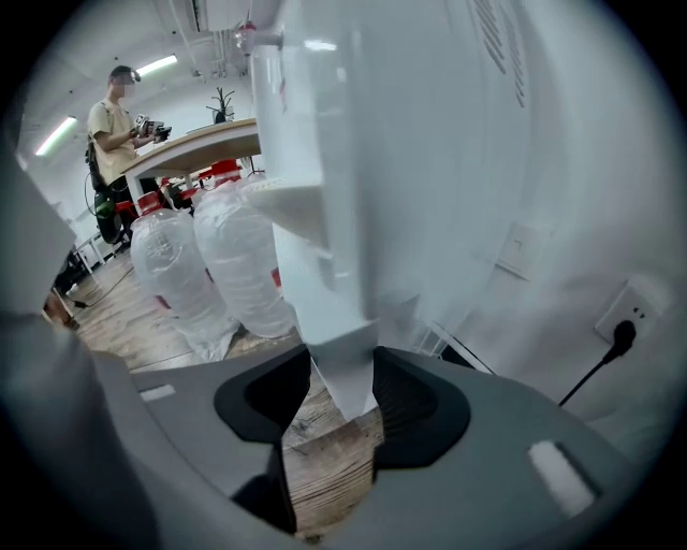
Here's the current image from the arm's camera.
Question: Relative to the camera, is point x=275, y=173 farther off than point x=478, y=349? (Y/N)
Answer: N

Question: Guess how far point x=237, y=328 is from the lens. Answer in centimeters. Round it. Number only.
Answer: 49

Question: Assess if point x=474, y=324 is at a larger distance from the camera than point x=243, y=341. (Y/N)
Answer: N

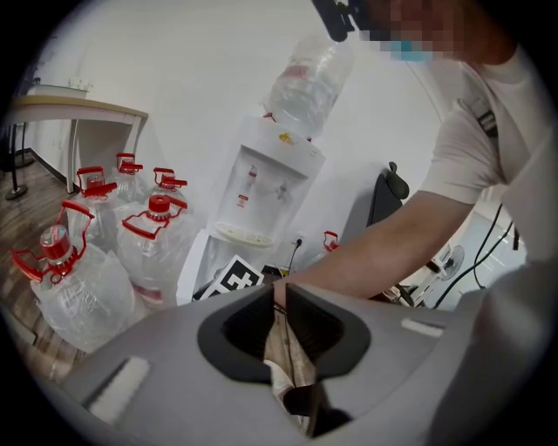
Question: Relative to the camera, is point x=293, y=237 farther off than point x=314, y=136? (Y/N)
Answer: Y

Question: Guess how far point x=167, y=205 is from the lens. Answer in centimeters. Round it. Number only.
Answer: 32

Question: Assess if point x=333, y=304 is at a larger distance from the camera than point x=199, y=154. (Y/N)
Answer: N

